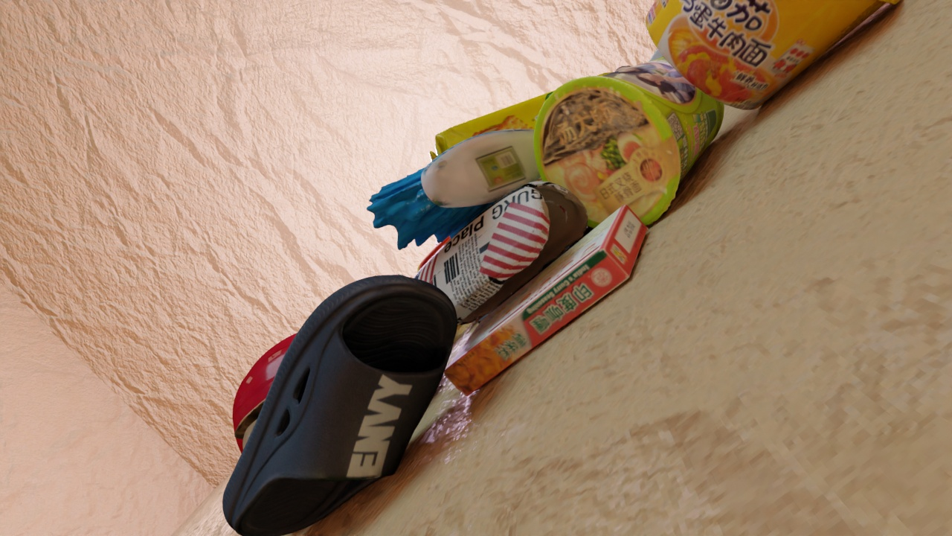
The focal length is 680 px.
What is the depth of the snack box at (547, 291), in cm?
46.8
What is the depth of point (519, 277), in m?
0.595
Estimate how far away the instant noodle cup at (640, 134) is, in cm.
50.2
